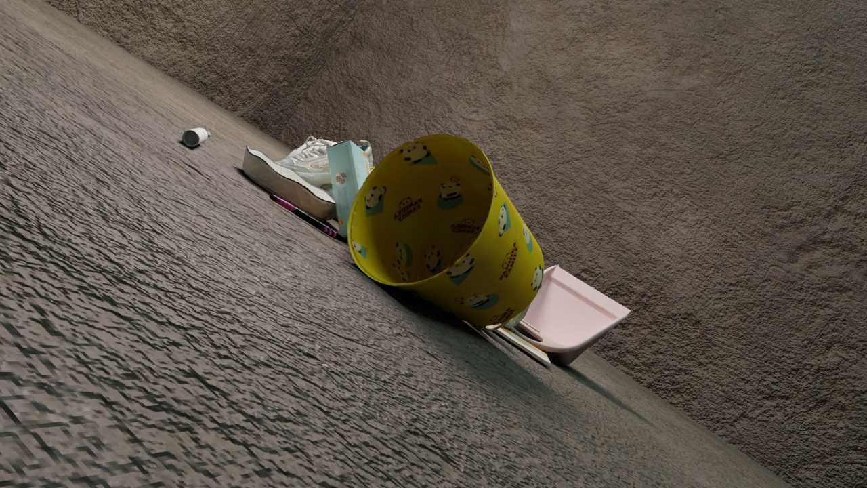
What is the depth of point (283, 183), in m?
1.107
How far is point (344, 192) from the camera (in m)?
1.080
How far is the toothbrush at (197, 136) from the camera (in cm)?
105.8
